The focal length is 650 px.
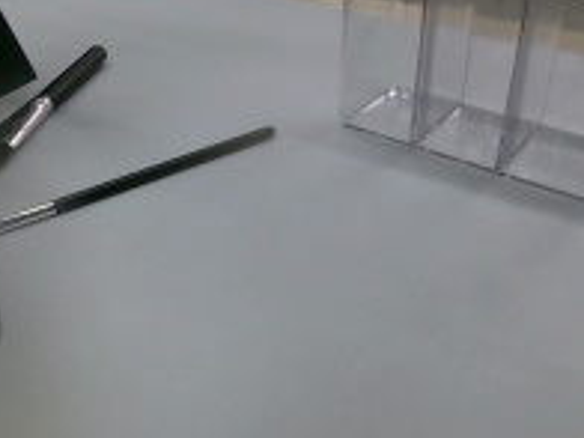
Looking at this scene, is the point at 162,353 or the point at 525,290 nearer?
the point at 162,353

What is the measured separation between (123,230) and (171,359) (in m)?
0.074

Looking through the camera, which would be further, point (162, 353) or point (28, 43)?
point (28, 43)

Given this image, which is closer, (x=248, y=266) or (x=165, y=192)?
(x=248, y=266)

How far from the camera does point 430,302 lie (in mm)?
230

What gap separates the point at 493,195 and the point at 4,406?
205mm

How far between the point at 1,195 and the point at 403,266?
18.0 cm

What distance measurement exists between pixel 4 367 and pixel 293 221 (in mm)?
122

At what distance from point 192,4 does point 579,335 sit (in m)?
0.385

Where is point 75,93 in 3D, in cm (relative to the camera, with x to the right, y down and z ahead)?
(-12.7, -7.4, 36.9)

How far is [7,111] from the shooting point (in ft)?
1.151

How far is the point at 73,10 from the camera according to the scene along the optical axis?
1.608 ft

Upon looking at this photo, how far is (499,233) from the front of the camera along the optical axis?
0.260m

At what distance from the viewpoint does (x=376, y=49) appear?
0.974ft

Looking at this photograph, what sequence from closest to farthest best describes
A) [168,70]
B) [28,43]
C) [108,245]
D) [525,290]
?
1. [525,290]
2. [108,245]
3. [168,70]
4. [28,43]

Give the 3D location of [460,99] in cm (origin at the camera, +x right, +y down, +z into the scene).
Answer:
(7.3, -5.2, 28.4)

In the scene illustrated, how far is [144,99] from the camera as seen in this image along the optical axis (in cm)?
36.3

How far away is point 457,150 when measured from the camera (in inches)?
11.76

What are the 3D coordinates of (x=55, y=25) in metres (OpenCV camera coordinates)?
(-0.178, -0.146, 0.466)

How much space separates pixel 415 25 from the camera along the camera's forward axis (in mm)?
279

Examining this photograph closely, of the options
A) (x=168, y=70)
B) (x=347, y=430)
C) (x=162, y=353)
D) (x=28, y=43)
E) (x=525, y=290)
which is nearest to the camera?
(x=347, y=430)

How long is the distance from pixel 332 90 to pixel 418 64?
84 mm

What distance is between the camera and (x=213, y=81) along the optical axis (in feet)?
1.242
